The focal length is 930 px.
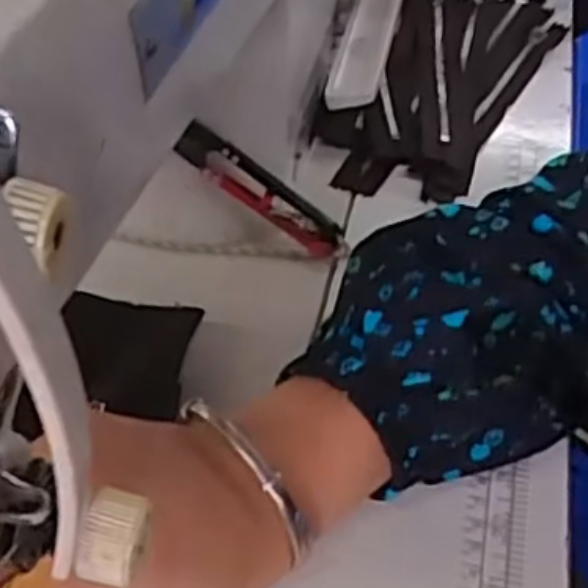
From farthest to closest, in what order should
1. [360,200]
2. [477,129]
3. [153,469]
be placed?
[477,129] > [360,200] > [153,469]

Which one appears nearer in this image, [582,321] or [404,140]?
[582,321]

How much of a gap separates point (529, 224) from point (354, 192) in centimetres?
13.6

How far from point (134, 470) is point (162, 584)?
0.110 ft

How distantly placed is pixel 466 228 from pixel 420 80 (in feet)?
0.693

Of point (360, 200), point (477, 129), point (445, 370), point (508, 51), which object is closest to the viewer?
point (445, 370)

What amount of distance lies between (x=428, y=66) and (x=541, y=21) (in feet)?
0.332

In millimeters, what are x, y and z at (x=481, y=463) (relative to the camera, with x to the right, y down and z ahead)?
(69, 62, 345)

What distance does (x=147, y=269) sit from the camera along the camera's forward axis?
441 millimetres

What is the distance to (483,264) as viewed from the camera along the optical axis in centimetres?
35.1

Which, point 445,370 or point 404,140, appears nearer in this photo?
point 445,370

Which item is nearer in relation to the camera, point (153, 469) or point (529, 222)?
point (153, 469)

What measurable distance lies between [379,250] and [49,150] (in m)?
0.204

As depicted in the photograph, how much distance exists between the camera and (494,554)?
347 millimetres

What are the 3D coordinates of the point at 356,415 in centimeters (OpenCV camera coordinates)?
(2.1, 4.2, 32.0)

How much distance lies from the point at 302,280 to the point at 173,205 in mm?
71

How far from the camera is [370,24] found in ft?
1.543

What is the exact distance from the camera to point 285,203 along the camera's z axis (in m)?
0.412

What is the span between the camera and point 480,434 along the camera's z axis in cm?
33.4

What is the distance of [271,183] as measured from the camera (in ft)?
1.322

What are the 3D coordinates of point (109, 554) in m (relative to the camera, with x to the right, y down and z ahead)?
(-0.039, 0.055, 0.195)

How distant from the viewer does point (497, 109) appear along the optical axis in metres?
0.552

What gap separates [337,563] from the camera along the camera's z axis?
33.5 cm
